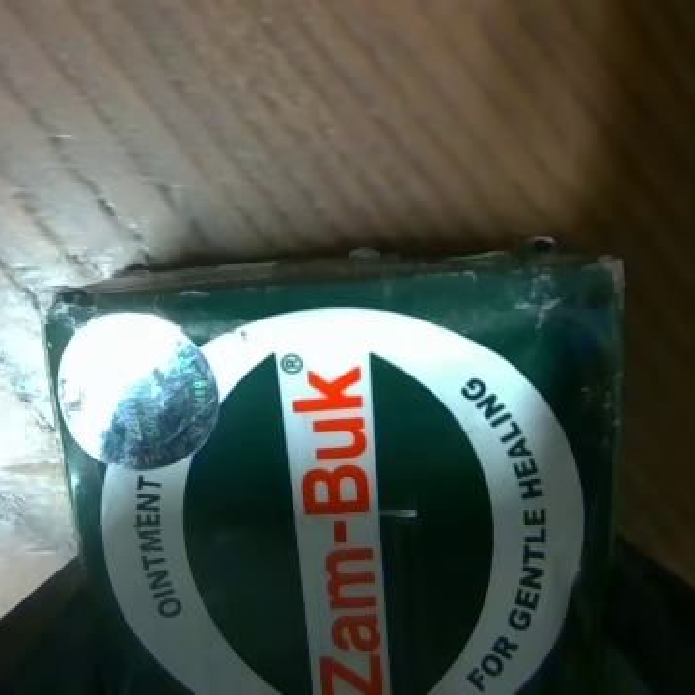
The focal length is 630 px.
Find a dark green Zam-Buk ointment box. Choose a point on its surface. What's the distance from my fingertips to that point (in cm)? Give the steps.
Where the fingertips would meet: pixel (326, 574), depth ≈ 9.5 cm
Dark green Zam-Buk ointment box: pixel (340, 423), depth ≈ 6.6 cm
Forward = object depth - fingertip depth = 6.6 - 9.5 = -2.9 cm
Right of the fingertips ≈ 0.2 cm
Down from the fingertips ≈ -2.7 cm
Total distance = √(forward² + right² + down²) = √((-2.9)² + 0.2² + (-2.7)²) = 4.0 cm
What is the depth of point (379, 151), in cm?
8.4
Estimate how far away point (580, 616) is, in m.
0.07
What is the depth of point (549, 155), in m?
0.08
